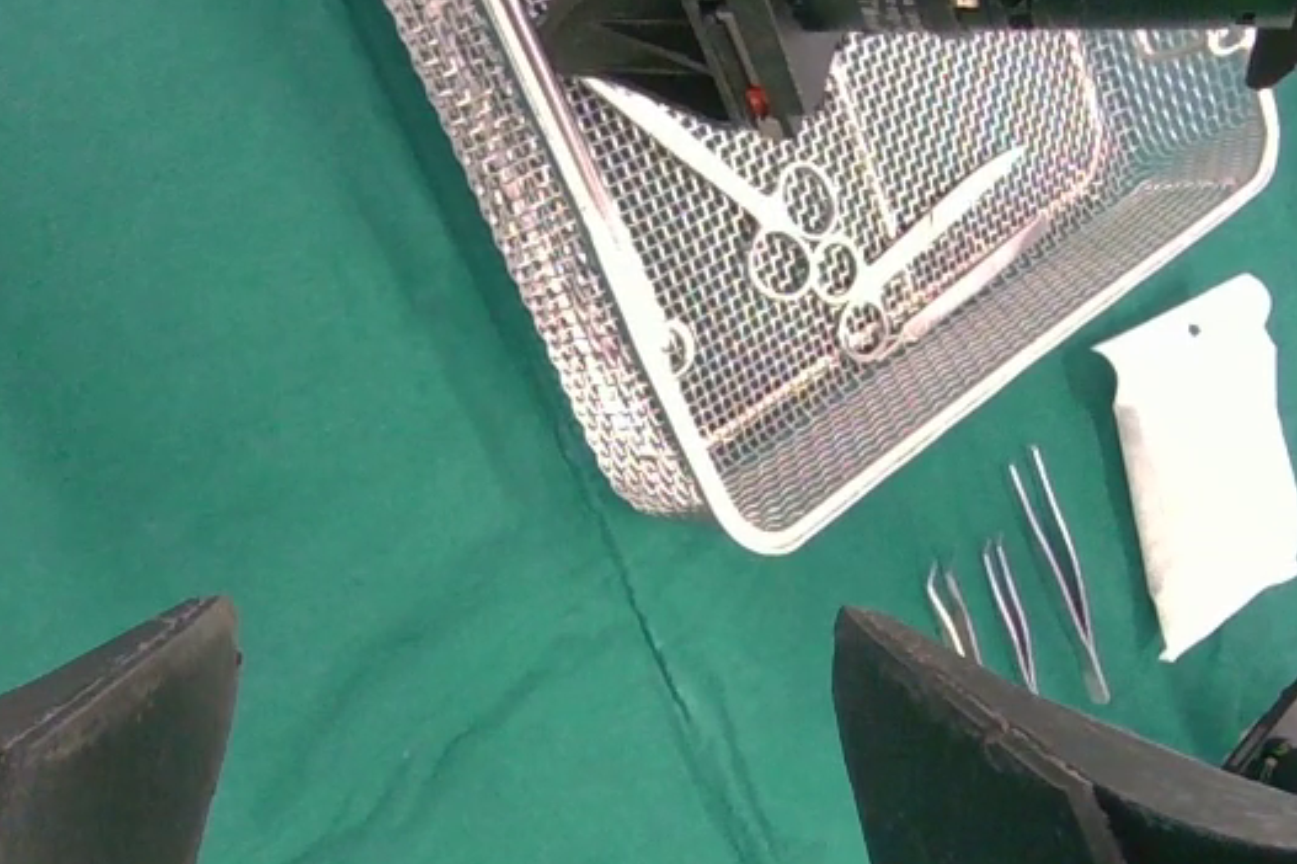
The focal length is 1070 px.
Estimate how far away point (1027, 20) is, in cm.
23.5
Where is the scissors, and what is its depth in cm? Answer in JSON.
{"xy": [798, 242], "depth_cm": 40.6}
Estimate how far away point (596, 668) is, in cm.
37.2
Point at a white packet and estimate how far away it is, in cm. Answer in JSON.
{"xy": [1197, 400], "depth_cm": 49.7}
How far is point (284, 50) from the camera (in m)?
0.312
